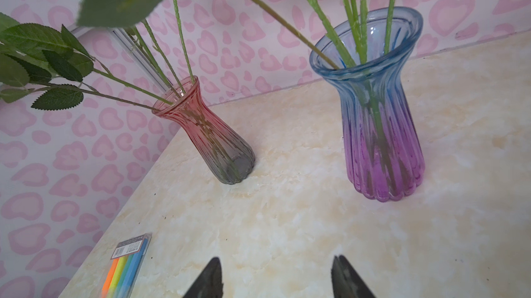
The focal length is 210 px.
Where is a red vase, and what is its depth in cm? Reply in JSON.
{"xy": [225, 151], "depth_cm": 43.6}
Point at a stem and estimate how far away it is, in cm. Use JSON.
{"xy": [388, 27], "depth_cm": 21.1}
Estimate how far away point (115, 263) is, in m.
0.476
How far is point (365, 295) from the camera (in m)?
0.070
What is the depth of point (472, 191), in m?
0.275
